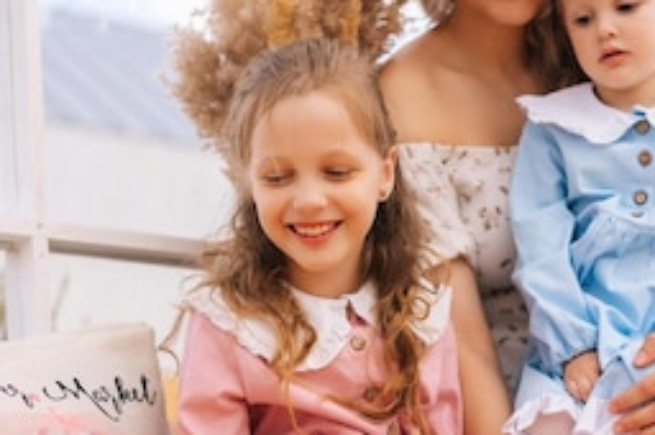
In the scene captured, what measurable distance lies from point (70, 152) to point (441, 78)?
1.81 ft

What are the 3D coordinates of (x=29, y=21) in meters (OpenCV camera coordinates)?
(-0.41, -0.27, 2.14)

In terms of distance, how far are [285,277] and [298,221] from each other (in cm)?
12

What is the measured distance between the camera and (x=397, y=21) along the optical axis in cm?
223

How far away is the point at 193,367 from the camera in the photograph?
5.72 feet

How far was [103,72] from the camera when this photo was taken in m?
2.31

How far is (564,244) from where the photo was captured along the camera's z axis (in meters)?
1.94

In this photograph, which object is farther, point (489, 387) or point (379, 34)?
point (379, 34)

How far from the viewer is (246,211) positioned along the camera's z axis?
1879 mm

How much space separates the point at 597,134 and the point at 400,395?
49cm

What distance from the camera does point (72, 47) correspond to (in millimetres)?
2280

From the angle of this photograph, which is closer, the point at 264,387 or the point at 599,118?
the point at 264,387

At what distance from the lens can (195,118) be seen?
212cm

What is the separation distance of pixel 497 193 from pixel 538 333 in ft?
0.86

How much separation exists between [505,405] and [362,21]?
63 centimetres

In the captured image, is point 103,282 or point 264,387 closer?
point 264,387

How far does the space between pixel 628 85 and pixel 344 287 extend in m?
0.51

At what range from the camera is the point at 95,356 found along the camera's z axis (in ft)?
6.06

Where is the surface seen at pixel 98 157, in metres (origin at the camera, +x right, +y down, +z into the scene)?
(-0.34, -0.09, 2.25)

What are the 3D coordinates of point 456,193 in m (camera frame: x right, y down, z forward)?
(0.18, -0.03, 2.08)

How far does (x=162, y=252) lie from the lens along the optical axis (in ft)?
7.26
